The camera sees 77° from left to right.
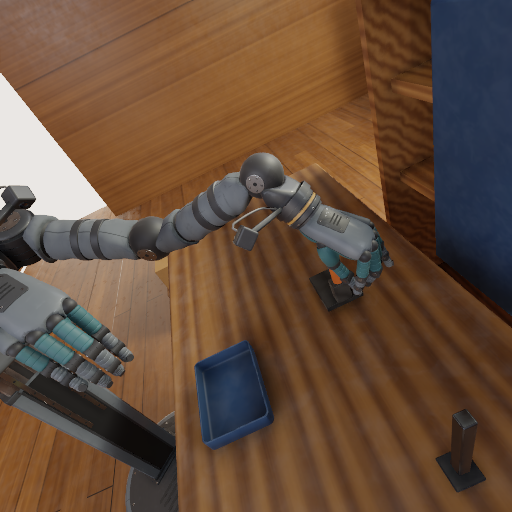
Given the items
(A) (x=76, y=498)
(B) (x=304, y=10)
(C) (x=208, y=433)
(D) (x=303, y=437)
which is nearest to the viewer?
(D) (x=303, y=437)

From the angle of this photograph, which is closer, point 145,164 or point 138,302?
point 138,302

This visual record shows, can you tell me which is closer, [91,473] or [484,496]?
[484,496]

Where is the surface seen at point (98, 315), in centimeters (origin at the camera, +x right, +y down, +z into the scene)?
(-116.2, 43.9, 236.0)

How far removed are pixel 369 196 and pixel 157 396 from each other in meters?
1.80

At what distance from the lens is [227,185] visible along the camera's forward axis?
1.483ft

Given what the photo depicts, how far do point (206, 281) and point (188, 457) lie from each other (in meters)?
0.43

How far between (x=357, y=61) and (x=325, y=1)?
2.109 ft

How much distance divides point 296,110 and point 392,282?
10.643 ft

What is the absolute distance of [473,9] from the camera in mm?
502

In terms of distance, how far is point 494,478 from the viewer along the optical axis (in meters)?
0.39

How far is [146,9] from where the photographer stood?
2684 mm

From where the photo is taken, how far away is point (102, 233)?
566 millimetres

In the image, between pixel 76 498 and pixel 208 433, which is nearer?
pixel 208 433

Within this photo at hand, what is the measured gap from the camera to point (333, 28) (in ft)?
10.17

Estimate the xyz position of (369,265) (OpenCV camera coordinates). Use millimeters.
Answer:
(156, 13, 440)

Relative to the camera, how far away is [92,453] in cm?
154.6

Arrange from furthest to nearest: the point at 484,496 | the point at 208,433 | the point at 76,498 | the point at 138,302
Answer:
1. the point at 138,302
2. the point at 76,498
3. the point at 208,433
4. the point at 484,496

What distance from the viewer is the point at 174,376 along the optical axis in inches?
26.85

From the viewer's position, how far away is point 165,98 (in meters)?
3.09

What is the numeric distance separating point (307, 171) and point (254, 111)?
2563 mm

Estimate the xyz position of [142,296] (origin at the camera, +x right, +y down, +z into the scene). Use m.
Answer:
(-0.826, 0.295, 2.329)

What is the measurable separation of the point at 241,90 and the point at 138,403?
2.92 meters
